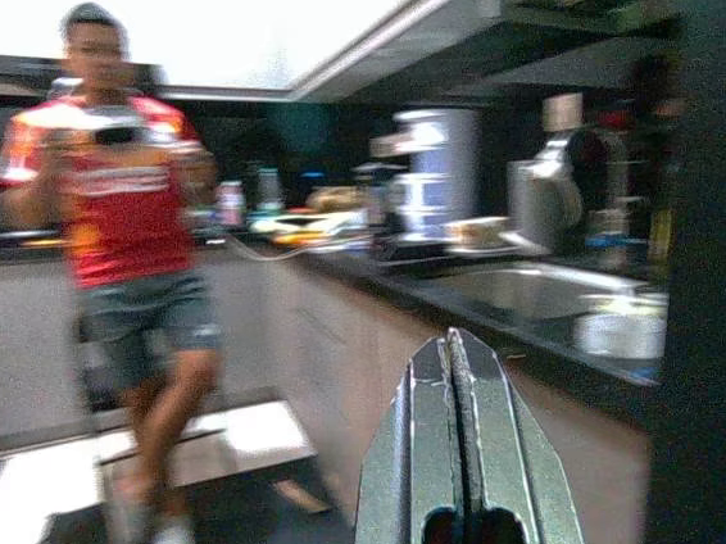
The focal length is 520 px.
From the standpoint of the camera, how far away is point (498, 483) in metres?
0.070

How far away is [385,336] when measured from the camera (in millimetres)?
1009

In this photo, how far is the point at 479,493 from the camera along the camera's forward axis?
0.070m

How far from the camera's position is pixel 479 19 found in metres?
1.034

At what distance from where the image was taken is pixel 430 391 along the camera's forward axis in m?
0.088

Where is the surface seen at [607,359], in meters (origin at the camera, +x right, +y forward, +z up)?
(0.250, 0.525, -0.090)

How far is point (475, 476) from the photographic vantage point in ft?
0.237

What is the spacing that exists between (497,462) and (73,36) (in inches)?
61.50

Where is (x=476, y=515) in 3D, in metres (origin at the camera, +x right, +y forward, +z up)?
(0.015, 0.069, -0.033)

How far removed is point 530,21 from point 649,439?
2.666ft

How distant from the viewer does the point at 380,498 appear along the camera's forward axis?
0.072m

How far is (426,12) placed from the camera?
1036 millimetres

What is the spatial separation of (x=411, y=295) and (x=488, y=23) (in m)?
0.584

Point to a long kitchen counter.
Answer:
(508, 298)

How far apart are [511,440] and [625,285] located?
937 millimetres
